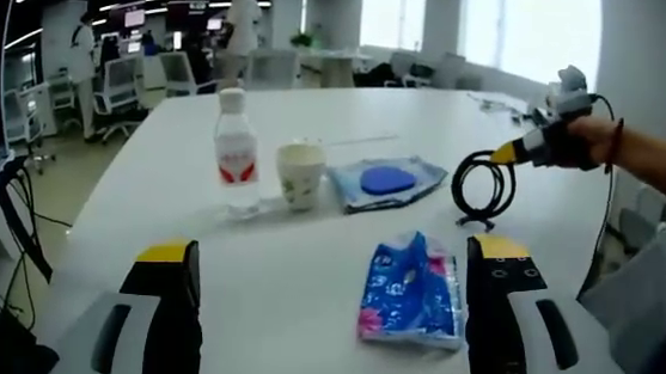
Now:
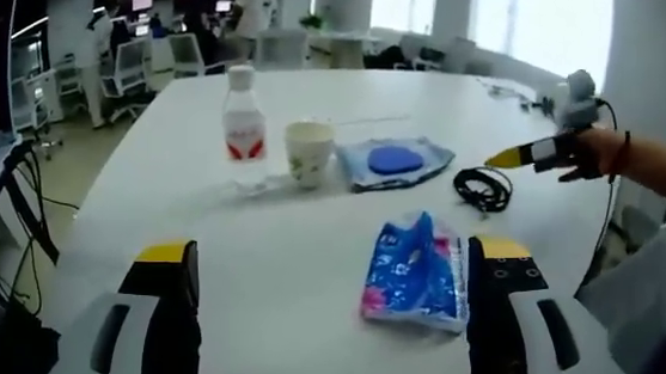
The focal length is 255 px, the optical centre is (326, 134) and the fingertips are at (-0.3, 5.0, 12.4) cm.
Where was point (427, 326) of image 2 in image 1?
[424, 345]
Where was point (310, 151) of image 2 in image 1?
[302, 173]
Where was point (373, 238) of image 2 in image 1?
[367, 259]
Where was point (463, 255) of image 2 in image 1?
[460, 266]
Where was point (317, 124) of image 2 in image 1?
[308, 146]
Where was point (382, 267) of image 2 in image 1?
[377, 287]
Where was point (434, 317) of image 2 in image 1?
[431, 336]
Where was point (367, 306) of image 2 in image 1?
[364, 327]
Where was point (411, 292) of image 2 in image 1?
[408, 311]
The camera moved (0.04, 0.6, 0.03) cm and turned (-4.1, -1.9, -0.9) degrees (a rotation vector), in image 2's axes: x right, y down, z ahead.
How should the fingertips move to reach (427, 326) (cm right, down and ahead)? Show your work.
Match in image 1: (424, 345)
Lens distortion: too large to triangulate
Estimated depth ≈ 17.5 cm
Right of the camera ≈ 9.5 cm
Down from the camera ≈ 18.1 cm
Offset = (right, down, depth) - fingertips = (9.5, 18.1, 17.5) - (-0.3, 5.0, 12.4) = (9.8, 13.1, 5.1) cm
If I closed now, would that point be between the fingertips? no
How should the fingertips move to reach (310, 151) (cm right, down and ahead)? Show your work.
Match in image 1: (302, 173)
Lens distortion: small
Without the rotation = (302, 173) rotated by (4.1, 1.9, 0.9) degrees = (310, 154)
Disparity in y = 154 - 151 = 3 px, too small to triangulate
Estimated depth ≈ 33.7 cm
Right of the camera = (x - centre x) × depth / focal length = (310 - 326) × 33.7 / 255 = -2.1 cm
Down from the camera = (y - centre y) × depth / focal length = (151 - 134) × 33.7 / 255 = 2.2 cm
Offset = (right, down, depth) - fingertips = (-2.1, 2.2, 33.7) - (-0.3, 5.0, 12.4) = (-1.8, -2.8, 21.3) cm
If I closed now, would that point be between the fingertips? no
